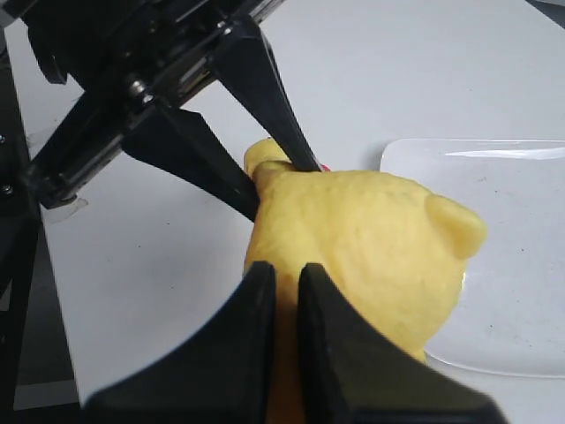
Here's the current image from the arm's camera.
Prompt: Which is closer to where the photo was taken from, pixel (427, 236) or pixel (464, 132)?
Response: Pixel (427, 236)

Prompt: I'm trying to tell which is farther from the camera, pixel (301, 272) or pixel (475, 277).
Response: Pixel (475, 277)

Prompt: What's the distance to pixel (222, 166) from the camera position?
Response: 0.181 m

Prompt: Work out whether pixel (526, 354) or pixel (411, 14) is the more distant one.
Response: Pixel (411, 14)

